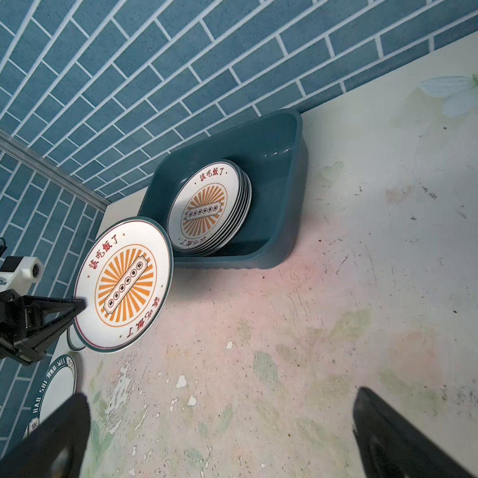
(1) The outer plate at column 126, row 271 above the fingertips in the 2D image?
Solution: yes
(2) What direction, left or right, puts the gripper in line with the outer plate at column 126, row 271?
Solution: left
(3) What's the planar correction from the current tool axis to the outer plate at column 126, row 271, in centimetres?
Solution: left: 12.4 and down: 11.1
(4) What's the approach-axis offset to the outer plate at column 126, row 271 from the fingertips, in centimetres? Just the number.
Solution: 26.9
